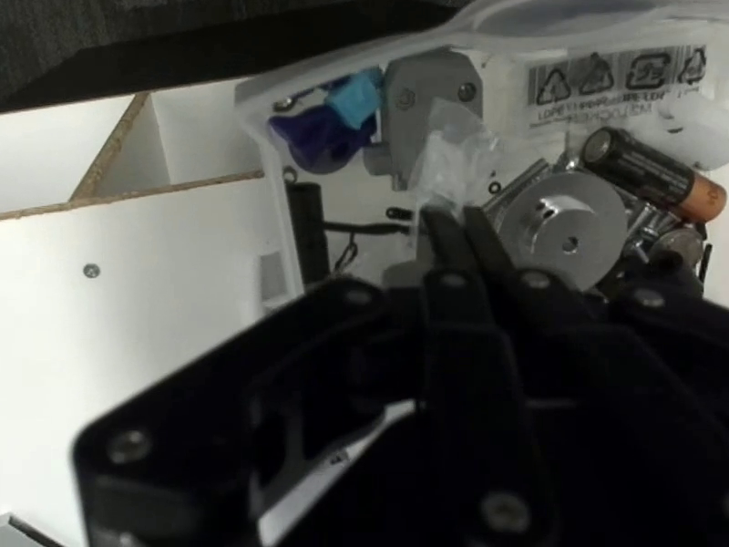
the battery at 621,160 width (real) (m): 0.015
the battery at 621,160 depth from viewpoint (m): 0.209
